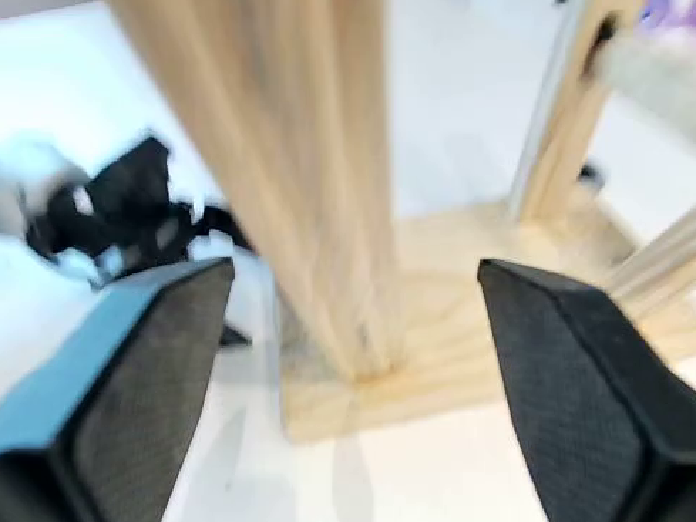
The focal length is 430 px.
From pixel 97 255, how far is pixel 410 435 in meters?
0.22

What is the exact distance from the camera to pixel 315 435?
0.804ft

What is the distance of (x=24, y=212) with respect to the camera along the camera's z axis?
269 millimetres

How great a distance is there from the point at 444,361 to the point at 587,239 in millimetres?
151

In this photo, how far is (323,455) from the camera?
239 mm

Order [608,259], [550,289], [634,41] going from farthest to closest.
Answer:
[608,259] → [634,41] → [550,289]

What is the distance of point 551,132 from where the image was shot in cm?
27.5

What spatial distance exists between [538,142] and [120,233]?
271 mm

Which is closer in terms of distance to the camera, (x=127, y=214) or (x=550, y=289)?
(x=550, y=289)

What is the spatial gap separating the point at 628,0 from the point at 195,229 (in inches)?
10.92

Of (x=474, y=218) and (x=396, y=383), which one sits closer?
(x=396, y=383)

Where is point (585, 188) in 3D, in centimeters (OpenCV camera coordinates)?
(19.6, -6.0, 35.9)

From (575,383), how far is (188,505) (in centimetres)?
23.0

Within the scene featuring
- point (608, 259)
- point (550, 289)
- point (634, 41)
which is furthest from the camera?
point (608, 259)

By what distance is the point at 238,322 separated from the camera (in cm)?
30.1

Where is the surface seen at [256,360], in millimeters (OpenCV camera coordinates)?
(-59, 64, 280)

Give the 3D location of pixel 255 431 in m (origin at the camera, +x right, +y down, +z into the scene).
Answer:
(-0.053, 0.098, 0.250)

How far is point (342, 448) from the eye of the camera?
0.789ft

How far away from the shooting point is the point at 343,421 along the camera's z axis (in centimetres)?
24.8

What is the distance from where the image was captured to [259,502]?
0.743 ft

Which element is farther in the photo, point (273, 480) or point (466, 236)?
point (466, 236)

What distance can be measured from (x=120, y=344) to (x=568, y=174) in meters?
0.32

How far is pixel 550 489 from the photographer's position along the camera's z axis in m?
0.07
